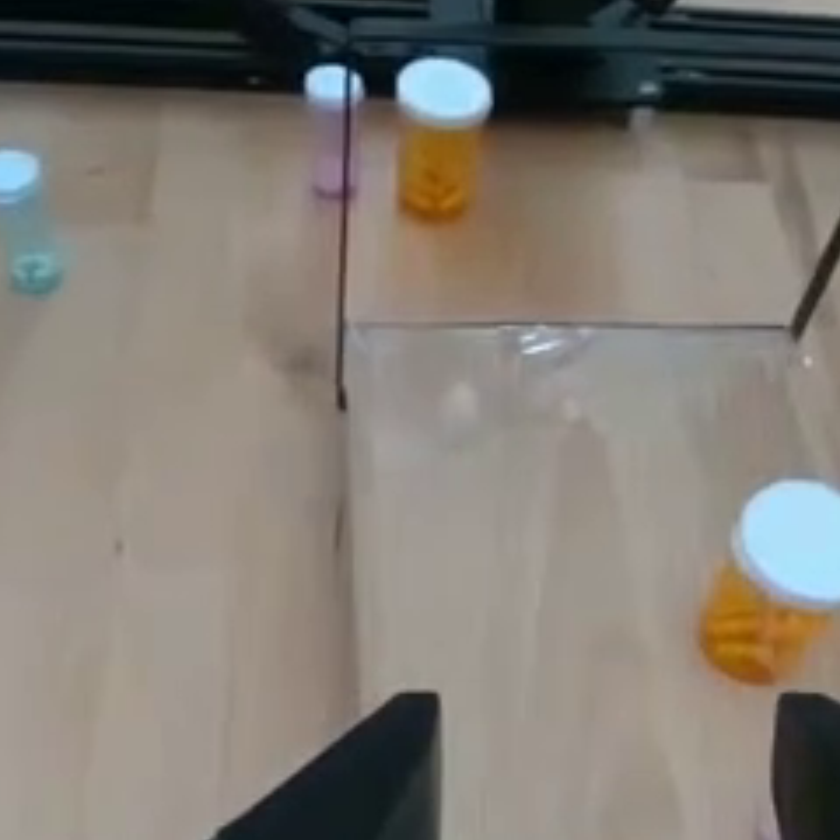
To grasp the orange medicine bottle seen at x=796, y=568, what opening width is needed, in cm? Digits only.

3.7

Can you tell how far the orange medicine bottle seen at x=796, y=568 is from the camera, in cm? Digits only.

35.5

